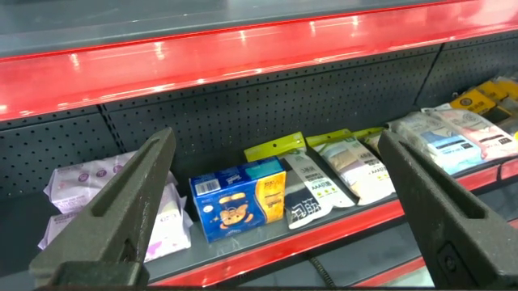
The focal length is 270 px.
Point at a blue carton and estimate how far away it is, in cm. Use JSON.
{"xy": [237, 198], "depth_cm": 46.0}
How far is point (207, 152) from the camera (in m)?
0.67
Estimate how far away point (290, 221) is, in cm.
53.1
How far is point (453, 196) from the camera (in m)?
0.09
